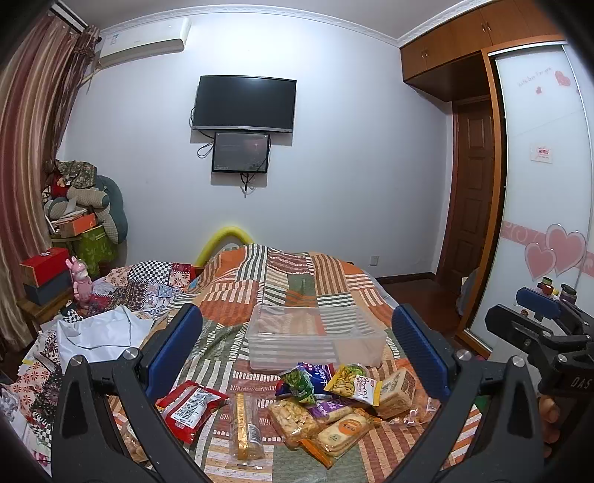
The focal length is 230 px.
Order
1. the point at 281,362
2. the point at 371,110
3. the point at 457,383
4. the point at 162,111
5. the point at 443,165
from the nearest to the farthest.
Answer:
the point at 457,383 < the point at 281,362 < the point at 162,111 < the point at 371,110 < the point at 443,165

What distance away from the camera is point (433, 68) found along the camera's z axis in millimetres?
1231

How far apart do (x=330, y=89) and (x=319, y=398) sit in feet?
6.381

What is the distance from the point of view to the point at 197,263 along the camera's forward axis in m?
1.649

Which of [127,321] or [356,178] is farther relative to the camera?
[356,178]

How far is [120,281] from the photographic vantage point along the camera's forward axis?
35.01 inches

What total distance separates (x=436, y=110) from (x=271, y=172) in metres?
1.908

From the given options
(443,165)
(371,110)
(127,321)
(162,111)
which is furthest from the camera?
(443,165)

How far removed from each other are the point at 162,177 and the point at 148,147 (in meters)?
0.274

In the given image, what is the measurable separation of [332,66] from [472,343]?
2.350 meters

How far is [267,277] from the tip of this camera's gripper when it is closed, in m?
0.665

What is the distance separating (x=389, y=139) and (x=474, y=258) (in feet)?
4.500

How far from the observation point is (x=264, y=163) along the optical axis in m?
1.534

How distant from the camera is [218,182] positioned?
1567 millimetres

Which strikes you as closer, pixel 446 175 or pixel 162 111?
pixel 162 111

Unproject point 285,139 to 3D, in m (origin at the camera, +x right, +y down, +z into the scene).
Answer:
(-0.092, -0.754, 1.593)

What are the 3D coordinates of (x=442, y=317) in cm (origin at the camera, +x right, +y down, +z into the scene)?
(121.1, 64.6, 154.8)

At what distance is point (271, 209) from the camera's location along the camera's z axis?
171.7 centimetres

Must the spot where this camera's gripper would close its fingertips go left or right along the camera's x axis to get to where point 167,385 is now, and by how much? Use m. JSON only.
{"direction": "left", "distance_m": 0.051}

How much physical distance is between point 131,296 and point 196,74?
5.240ft

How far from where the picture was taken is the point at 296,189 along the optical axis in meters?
1.717

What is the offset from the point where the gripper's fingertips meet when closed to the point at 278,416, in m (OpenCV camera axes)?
(-0.026, 0.207, 0.112)

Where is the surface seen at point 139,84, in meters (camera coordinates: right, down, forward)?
(-1.268, -1.252, 1.172)

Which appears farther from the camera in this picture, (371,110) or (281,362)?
(371,110)

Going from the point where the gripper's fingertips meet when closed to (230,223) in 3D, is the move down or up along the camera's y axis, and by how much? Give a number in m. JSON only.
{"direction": "up", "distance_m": 0.157}

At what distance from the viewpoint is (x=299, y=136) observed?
161.0 centimetres

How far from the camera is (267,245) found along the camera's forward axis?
178.2cm
